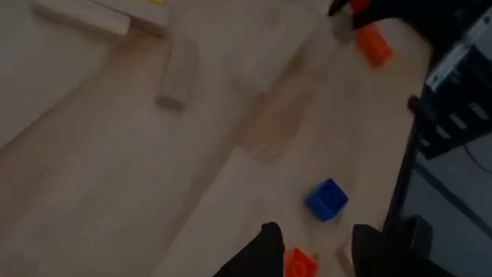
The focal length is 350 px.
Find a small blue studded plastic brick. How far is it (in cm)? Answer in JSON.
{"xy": [327, 199], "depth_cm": 35.9}
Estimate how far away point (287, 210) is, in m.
0.357
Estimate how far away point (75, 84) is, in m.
0.291
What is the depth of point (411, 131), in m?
0.512
